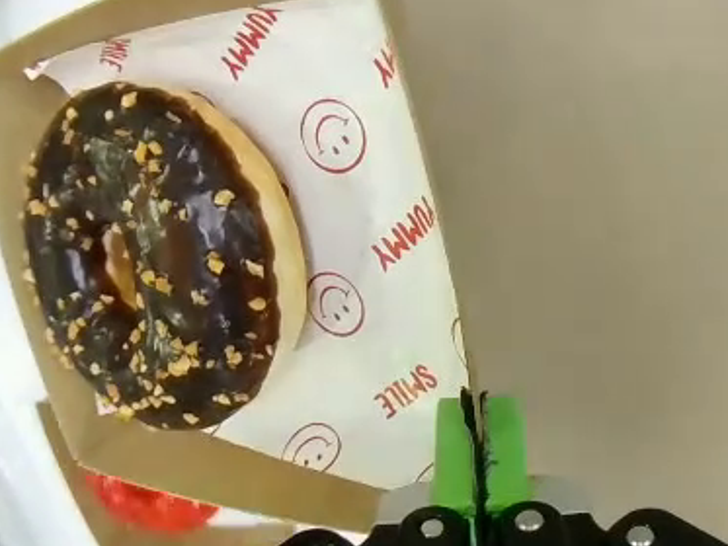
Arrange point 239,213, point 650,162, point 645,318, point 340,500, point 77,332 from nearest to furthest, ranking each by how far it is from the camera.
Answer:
point 239,213
point 77,332
point 340,500
point 650,162
point 645,318

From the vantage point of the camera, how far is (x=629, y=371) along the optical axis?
384mm

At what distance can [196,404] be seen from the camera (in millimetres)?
163

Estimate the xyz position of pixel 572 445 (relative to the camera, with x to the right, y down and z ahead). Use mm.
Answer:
(125, 106, 406)

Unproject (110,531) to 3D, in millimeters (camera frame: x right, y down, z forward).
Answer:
(-170, 172, 430)

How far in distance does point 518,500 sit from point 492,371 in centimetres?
28.2

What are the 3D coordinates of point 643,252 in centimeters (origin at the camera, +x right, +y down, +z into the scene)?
(14.8, -1.0, 35.6)

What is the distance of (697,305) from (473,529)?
303mm

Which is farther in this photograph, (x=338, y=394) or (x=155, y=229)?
(x=338, y=394)

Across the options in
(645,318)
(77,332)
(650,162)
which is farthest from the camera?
(645,318)

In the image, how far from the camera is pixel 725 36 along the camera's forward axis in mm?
307

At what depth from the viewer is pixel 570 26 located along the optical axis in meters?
0.314

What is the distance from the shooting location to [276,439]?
202 mm

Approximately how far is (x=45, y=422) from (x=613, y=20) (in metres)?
0.389

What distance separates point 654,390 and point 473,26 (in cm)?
23.4

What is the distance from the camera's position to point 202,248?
0.486ft

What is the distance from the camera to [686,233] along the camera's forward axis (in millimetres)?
350

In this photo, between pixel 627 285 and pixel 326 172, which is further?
pixel 627 285

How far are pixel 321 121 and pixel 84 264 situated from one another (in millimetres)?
67

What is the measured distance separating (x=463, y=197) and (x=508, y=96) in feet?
0.184

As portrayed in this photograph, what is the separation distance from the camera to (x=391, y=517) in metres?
0.115

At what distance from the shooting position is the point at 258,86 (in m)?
0.156

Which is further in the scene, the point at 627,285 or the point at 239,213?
the point at 627,285
